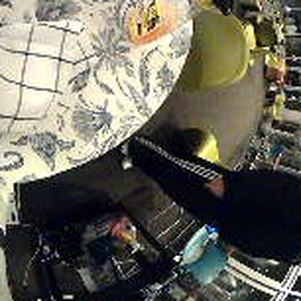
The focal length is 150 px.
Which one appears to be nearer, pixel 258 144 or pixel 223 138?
pixel 223 138

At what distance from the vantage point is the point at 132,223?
119.4 centimetres

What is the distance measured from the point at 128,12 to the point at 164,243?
10.254 feet

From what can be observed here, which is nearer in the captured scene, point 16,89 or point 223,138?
point 16,89

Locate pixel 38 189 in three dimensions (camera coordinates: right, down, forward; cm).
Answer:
(-84.1, 34.8, 95.1)

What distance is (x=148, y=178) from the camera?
171.8 centimetres

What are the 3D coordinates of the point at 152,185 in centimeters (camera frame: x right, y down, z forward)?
(2.9, 42.8, 180.9)

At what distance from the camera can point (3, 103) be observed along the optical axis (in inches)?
4.98

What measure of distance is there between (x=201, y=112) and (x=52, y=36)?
2.027 metres

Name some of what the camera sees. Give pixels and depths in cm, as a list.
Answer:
- orange tag (150, 20): 20.8 cm
- white cloth (14, 69): 13.8 cm

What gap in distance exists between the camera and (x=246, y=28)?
5.479ft

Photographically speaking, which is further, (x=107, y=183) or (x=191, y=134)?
(x=191, y=134)

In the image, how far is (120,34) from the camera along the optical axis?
0.251m

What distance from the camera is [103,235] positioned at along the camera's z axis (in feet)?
3.785

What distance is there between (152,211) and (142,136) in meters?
1.113

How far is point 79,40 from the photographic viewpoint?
20.3 cm

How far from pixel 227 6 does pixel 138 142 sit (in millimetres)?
1290

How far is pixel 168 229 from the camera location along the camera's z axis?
8.112 feet
